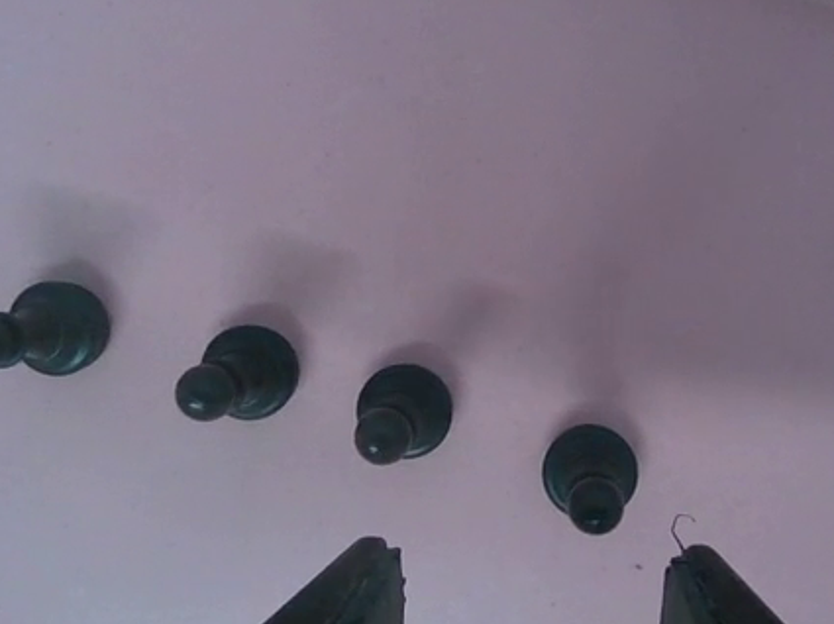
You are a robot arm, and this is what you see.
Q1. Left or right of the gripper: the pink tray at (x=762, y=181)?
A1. From what I can see, right.

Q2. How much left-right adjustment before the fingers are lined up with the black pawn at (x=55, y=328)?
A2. For the black pawn at (x=55, y=328): 7.8 cm to the left.

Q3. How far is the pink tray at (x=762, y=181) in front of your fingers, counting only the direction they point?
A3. Roughly 5.2 cm.

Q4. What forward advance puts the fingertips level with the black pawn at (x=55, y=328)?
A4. Still 3.6 cm.

